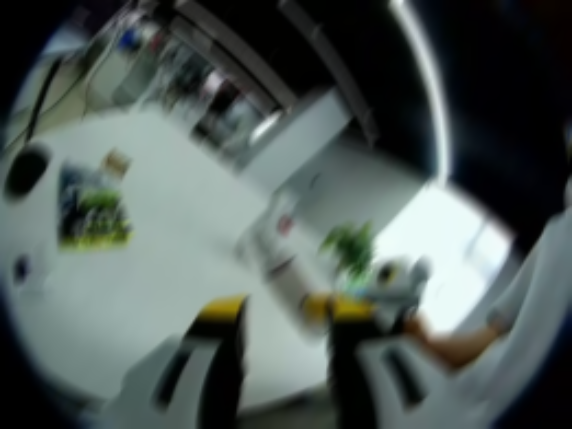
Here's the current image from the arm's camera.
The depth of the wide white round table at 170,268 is 23.4 cm.
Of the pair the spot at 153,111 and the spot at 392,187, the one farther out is the spot at 392,187.
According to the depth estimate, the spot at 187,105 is 176.6 cm from the camera.
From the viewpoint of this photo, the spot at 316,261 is 105.8 cm away.
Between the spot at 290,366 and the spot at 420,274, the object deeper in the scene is the spot at 290,366.
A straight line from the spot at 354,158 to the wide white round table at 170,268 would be 364.9 cm long.
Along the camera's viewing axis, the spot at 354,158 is 338.5 cm out.
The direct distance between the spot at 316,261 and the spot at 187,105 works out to 222.9 cm.
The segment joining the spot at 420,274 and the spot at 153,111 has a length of 109.0 cm.
